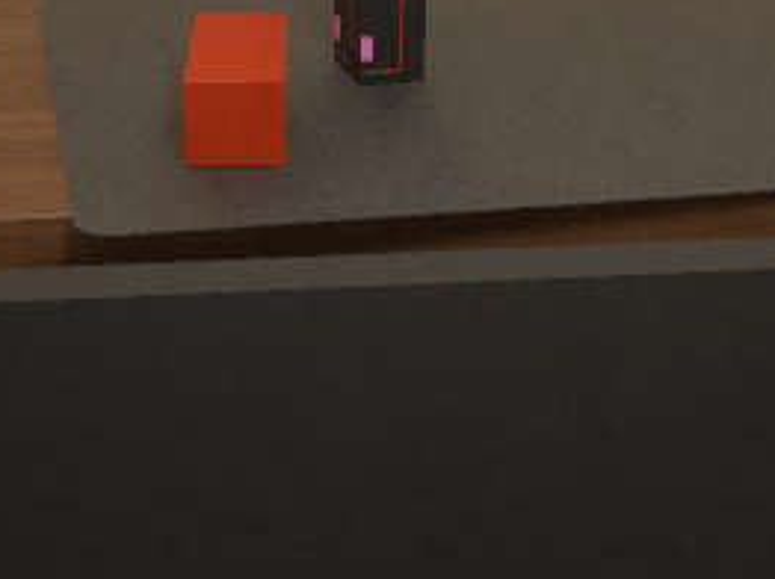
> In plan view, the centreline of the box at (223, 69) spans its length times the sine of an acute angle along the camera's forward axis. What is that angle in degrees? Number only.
87
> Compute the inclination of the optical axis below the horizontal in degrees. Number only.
24
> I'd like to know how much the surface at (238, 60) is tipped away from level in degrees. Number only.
0
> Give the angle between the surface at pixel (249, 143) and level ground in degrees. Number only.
90
